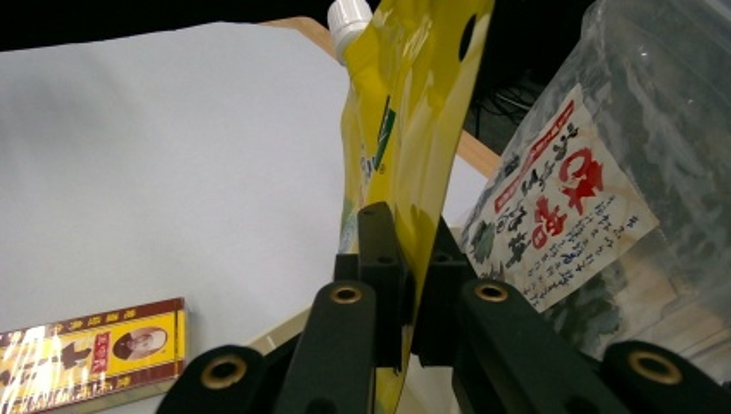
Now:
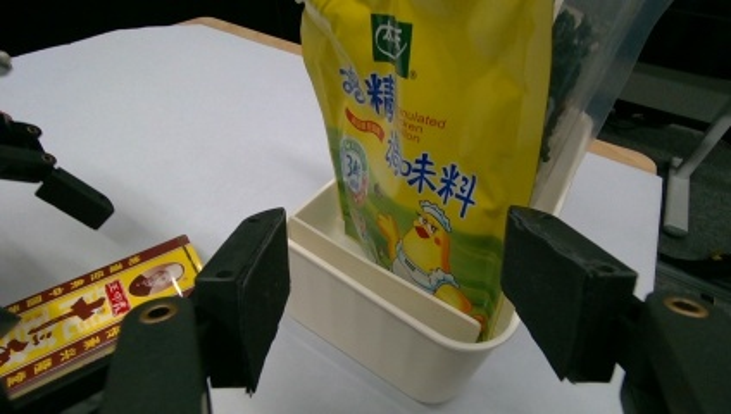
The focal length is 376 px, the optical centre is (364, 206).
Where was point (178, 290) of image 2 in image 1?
[153, 363]
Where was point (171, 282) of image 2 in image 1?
[151, 350]
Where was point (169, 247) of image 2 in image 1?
[164, 308]
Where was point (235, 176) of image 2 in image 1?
[259, 229]
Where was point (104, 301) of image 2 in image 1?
[89, 353]
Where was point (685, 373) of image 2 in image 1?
on the gripper
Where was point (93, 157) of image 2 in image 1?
[147, 169]
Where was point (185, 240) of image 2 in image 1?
[180, 304]
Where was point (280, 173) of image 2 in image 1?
[302, 237]
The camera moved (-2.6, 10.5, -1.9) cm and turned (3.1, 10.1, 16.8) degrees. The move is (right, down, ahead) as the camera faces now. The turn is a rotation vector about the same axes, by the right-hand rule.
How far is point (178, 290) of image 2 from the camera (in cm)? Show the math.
In image 1: (153, 363)
Lens distortion: small
Corrected for the turn = (153, 363) rotated by (-3.1, -10.1, -16.8) degrees = (117, 481)
Disparity in y = 481 - 290 = 191 px
Pixels from centre = 481 - 206 = 275 px
Depth = (focal length * move down - pixels from centre * move ahead) / disparity = (376 * 10.5 - 275 * (-1.9)) / 191 = (3948 - (-522.5)) / 191 = 4470.5 / 191 = 23.4 cm
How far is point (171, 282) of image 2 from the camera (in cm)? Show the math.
In image 1: (151, 350)
Lens distortion: small
Corrected for the turn = (151, 350) rotated by (-3.1, -10.1, -16.8) degrees = (111, 467)
Disparity in y = 467 - 282 = 185 px
Pixels from centre = 467 - 206 = 261 px
Depth = (focal length * move down - pixels from centre * move ahead) / disparity = (376 * 10.5 - 261 * (-1.9)) / 185 = (3948 - (-495.9)) / 185 = 4443.9 / 185 = 24.0 cm
